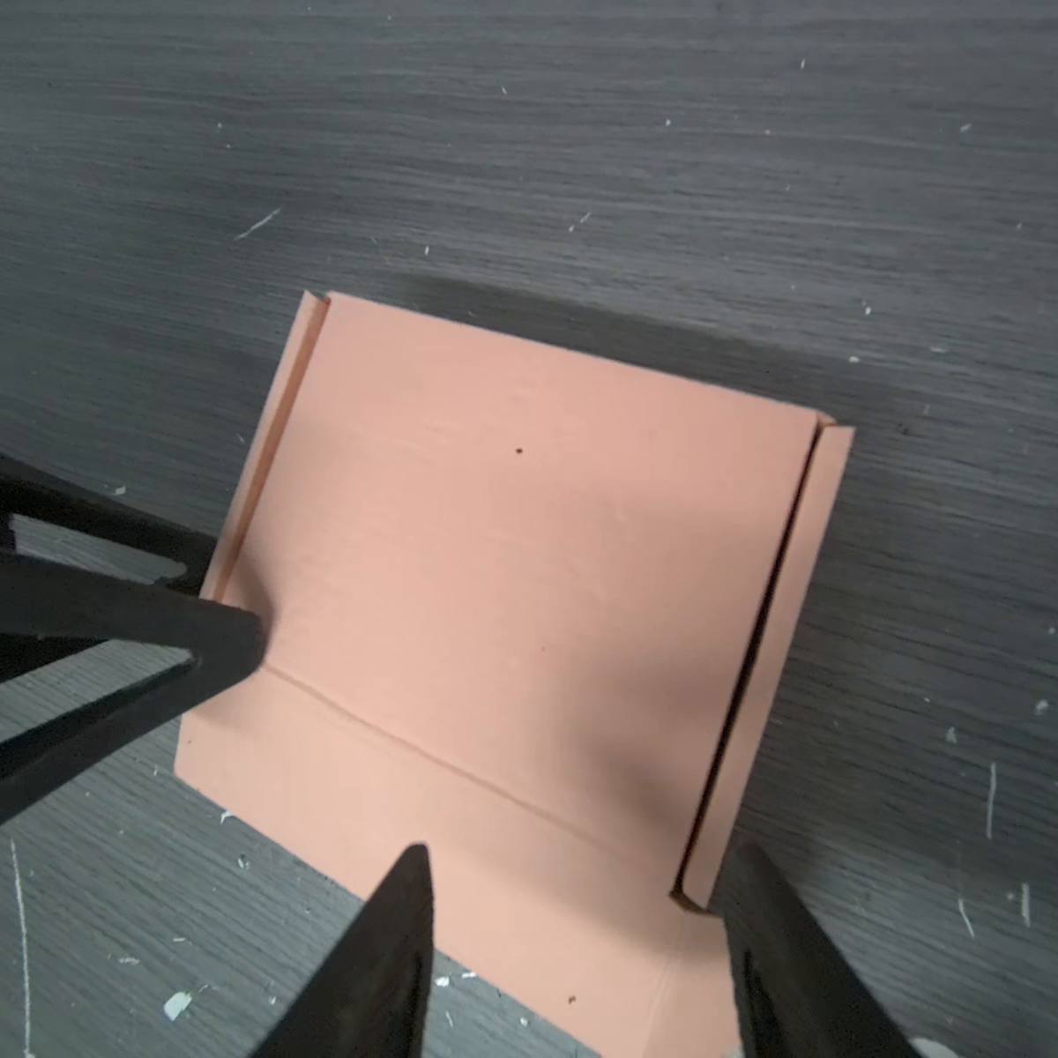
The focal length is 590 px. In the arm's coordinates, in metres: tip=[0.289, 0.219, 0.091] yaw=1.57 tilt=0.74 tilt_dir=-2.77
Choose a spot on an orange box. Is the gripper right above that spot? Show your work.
Orange box: pixel (524, 531)
Going straight down, the gripper lands at: (628, 820)
Gap right in the image ~ -0.024 m
Gap up in the image ~ 0.061 m
Image right, in the arm's axes = (cos(yaw), sin(yaw)) = (cos(1.57), sin(1.57)) = (0.001, 1.000)
Image up, in the arm's axes = (-sin(yaw), cos(yaw)) = (-1.000, 0.001)
Move = gap right * image right + gap up * image up = -0.024 * (0.001, 1.000) + 0.061 * (-1.000, 0.001) = (-0.061, -0.024) m
Goal = tip + move = (0.289, 0.219) + (-0.061, -0.024) = (0.228, 0.195) m
Distance to move = sqrt((-0.061)**2 + (-0.024)**2) = 0.066 m
Lined up (within 0.02 m)? 0.066 >= 0.02, so no
